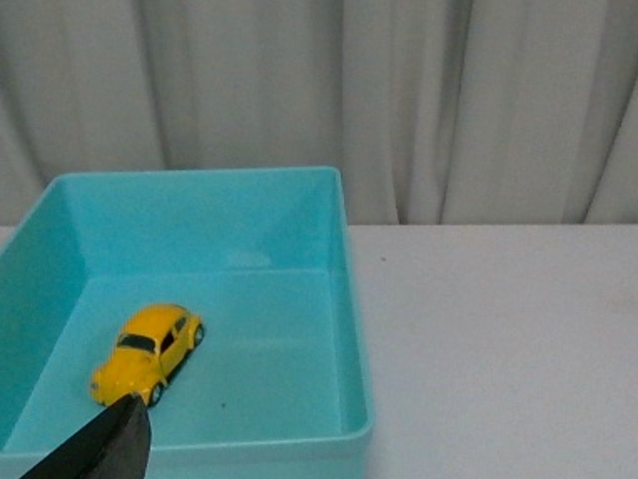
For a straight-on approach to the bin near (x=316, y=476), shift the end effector 0.9 inches left and 6.8 inches down.
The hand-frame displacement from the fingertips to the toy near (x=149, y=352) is 5.6 inches left, 8.3 inches down and 11.1 inches forward.
